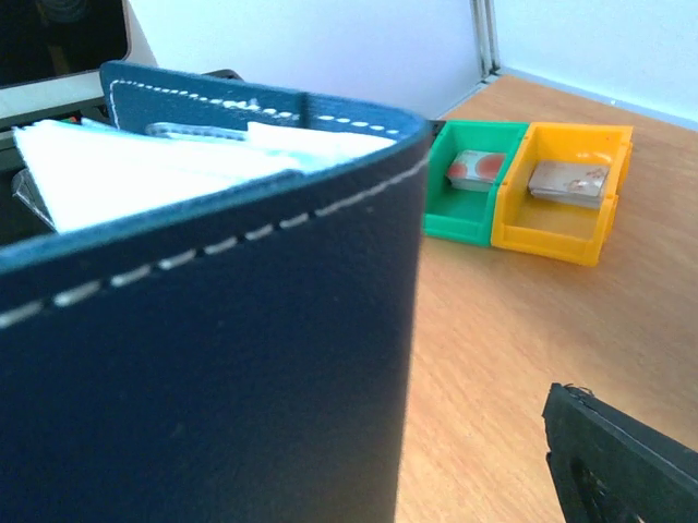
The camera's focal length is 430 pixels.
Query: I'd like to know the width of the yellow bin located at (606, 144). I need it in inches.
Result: Approximately 4.8 in.
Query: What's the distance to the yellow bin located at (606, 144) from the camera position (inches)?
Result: Approximately 20.9 in.
